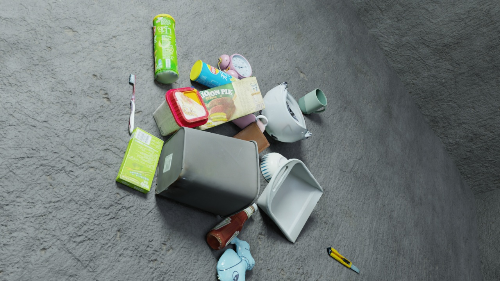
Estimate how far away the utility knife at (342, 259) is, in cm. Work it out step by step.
Edges: (326, 248), (359, 271)
Real size parallel to the image plane ~ 15.6 cm
Apparent size = sqrt((359 - 326)**2 + (271 - 248)**2) = 40 px
Focal length ~ 360 px
Depth = focal length * real size / apparent size = 360 * 15.6 / 40 = 140.4 cm
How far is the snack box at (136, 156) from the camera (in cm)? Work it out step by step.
Edges: (150, 134), (131, 188)
Real size parallel to the image plane ~ 14.7 cm
Apparent size = sqrt((150 - 131)**2 + (188 - 134)**2) = 57 px
Depth = focal length * real size / apparent size = 360 * 14.7 / 57 = 92.8 cm
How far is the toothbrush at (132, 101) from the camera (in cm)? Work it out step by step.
Edges: (132, 74), (131, 133)
Real size parallel to the image plane ~ 16.2 cm
Apparent size = sqrt((132 - 131)**2 + (133 - 74)**2) = 59 px
Depth = focal length * real size / apparent size = 360 * 16.2 / 59 = 98.8 cm
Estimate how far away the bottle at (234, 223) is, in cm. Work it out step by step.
Edges: (209, 245), (257, 206)
Real size parallel to the image plane ~ 18.2 cm
Apparent size = sqrt((257 - 209)**2 + (245 - 206)**2) = 62 px
Depth = focal length * real size / apparent size = 360 * 18.2 / 62 = 105.7 cm
